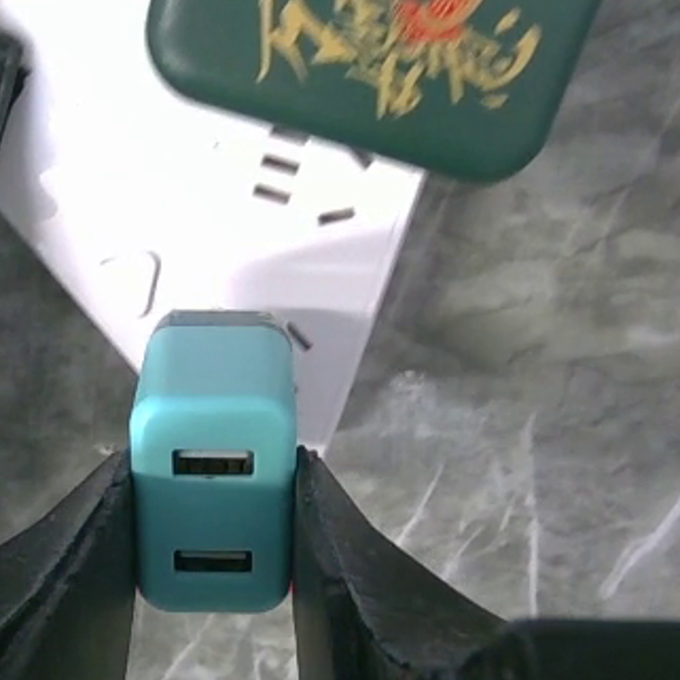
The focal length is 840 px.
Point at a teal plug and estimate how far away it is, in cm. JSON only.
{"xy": [212, 418], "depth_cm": 12.6}
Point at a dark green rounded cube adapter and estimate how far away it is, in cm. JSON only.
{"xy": [401, 15], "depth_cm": 11.4}
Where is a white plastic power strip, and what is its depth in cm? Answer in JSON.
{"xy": [159, 202], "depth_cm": 18.2}
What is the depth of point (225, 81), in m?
0.120
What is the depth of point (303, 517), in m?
0.118
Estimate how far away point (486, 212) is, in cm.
19.2
